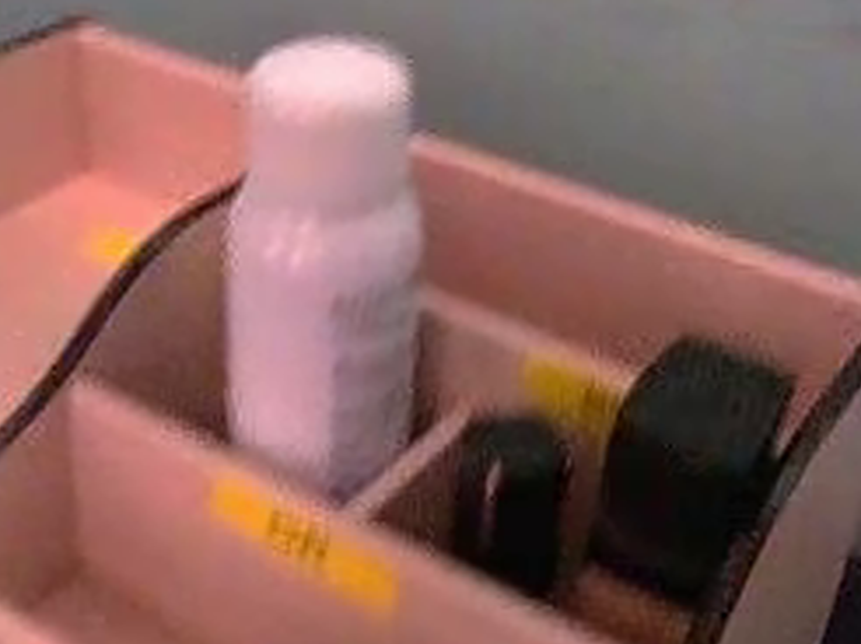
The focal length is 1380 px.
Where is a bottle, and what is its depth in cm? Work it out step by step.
Position in the image: (323, 222)
Endpoints: (229, 269), (418, 269)
Span in the image = 418 - 229 = 189 px
Actual span ≈ 4.1 cm
Depth = focal length · actual span / span in the image = 1380 · 4.1 / 189 = 29.9 cm
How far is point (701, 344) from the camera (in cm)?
28.3
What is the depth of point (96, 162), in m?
0.47
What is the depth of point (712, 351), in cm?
28.1
